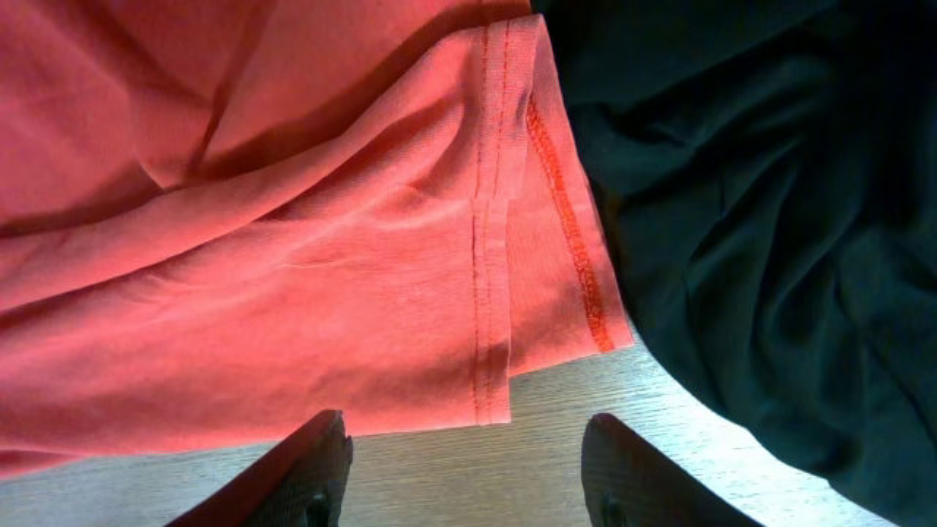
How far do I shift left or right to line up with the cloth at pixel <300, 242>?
2.5 inches to the left.
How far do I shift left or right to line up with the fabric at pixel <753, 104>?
3.7 inches to the right.
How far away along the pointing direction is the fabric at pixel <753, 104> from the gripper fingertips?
3.5 inches.
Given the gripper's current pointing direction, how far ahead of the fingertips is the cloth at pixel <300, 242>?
3.8 inches.
